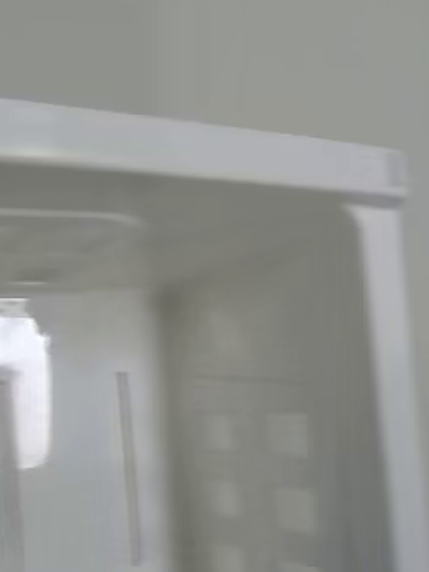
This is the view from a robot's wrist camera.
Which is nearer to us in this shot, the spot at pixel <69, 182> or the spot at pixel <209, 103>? The spot at pixel <69, 182>.
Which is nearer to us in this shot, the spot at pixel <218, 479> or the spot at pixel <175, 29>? The spot at pixel <218, 479>.
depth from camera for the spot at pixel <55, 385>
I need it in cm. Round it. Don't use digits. Twenty-five centimetres.
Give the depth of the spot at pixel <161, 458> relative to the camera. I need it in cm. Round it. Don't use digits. Twenty-seven centimetres.
